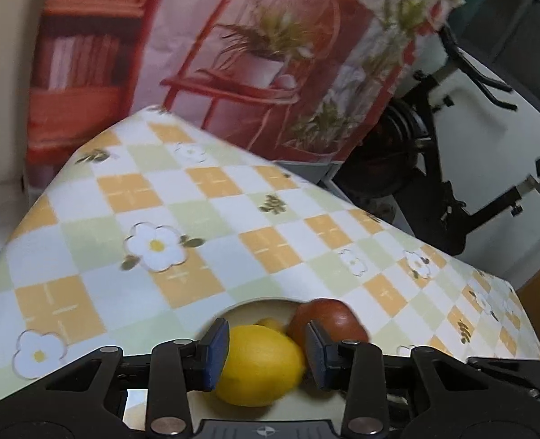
the plate near column 256, row 310 camera distance (centimeters) ... 25.0
the lemon near column 258, row 367 distance from viewpoint (centimeters) ... 18.2
the spot at pixel column 449, row 239 depth (from camera) (centimeters) ... 127.0
the spot at pixel column 264, row 132 or the spot at pixel column 275, row 177 nearer camera ... spot at pixel column 275, row 177
the spot at pixel column 477, row 258 camera depth (centimeters) ... 142.9
the plate near column 256, row 310 ↔ the lemon near column 258, row 367 distance (centimeters) ... 7.0
the spot at pixel column 389, row 126–the spot at pixel column 449, row 239 distance (centimeters) ... 54.8
the spot at pixel column 389, row 126 depth (centimeters) ... 136.5
